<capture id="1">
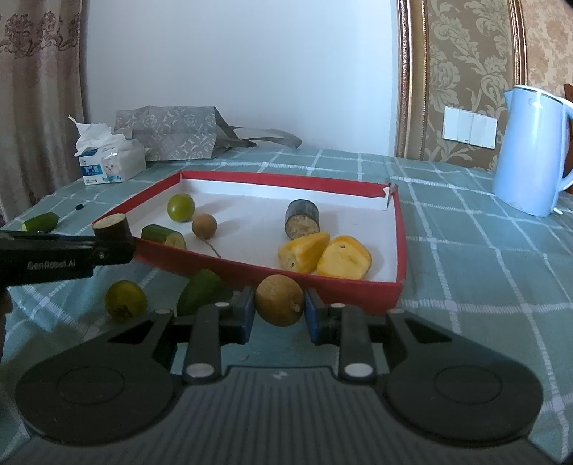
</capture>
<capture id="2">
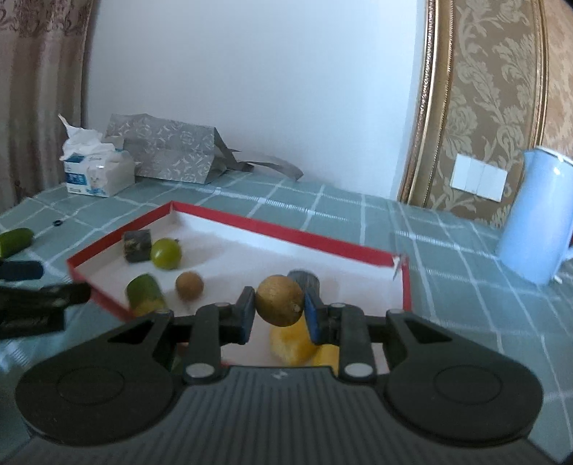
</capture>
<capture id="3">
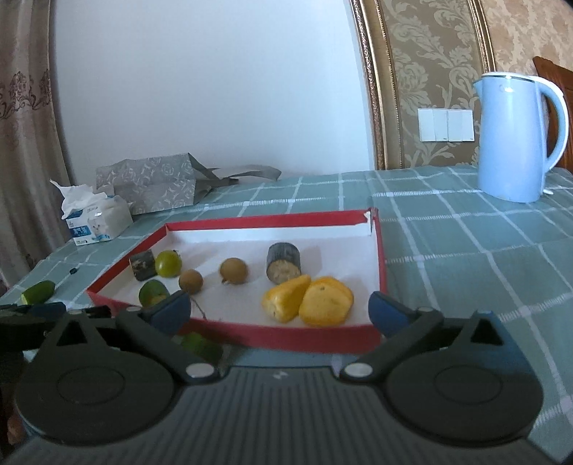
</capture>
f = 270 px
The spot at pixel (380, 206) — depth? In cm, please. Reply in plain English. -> Estimated at 42.5 centimeters.
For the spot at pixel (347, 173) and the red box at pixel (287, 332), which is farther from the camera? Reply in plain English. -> The spot at pixel (347, 173) is the farther one.
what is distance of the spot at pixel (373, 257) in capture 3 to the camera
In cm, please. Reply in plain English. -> It's roughly 29.2 centimeters from the lens.
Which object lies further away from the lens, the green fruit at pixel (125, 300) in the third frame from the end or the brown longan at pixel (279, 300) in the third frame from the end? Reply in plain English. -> The green fruit lies farther out.
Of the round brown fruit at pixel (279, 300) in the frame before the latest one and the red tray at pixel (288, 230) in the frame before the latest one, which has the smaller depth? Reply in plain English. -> The nearer one is the round brown fruit.
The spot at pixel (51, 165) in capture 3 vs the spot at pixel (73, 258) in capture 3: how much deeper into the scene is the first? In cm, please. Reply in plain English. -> Estimated 40.6 centimeters.
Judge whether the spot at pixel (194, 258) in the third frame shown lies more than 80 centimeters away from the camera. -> Nope.
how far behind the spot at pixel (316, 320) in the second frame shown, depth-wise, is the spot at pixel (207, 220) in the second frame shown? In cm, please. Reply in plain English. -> 25.1 centimeters.
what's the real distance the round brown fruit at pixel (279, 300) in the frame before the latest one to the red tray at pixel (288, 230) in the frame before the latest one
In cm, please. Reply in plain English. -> Best guess: 20.2 centimeters.
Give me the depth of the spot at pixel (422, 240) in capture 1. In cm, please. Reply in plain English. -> It's about 28.2 centimeters away.
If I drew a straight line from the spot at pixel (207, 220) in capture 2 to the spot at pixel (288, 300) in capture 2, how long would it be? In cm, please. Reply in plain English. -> Estimated: 25.1 centimeters.
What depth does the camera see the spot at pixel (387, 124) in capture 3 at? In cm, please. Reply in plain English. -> About 62.4 centimeters.
